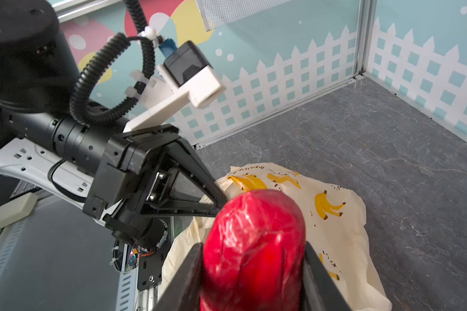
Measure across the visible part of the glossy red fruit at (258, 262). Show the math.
Actual size ≈ 3.4 cm
Opposite edges: (203, 259), (301, 265)
Size in pixels = √((301 - 203)² + (265 - 259)²) = 98 px
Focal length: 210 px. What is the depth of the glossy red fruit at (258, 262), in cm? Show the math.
Depth = focal length × actual size / size in pixels = 210 × 3.4 / 98 = 7.3 cm
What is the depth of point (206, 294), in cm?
7.3
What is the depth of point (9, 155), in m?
0.222
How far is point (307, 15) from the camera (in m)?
0.627
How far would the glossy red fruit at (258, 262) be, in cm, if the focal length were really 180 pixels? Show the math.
Depth = focal length × actual size / size in pixels = 180 × 3.4 / 98 = 6.2 cm
